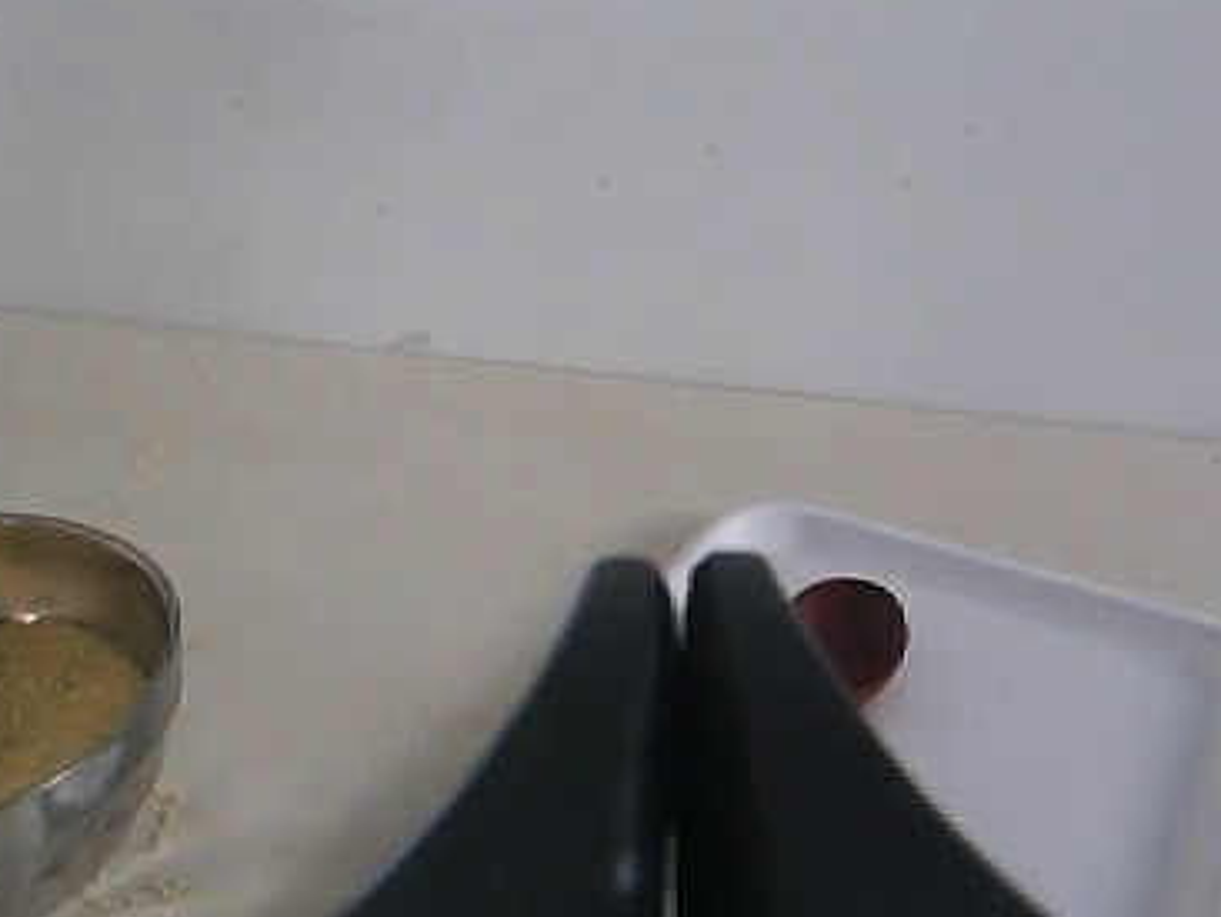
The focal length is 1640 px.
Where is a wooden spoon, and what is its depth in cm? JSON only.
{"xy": [855, 635], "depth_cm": 51.7}
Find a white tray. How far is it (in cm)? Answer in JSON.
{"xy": [1099, 755], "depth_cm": 48.0}
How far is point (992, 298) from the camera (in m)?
0.675
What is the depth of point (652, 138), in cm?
67.3
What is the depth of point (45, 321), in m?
0.750
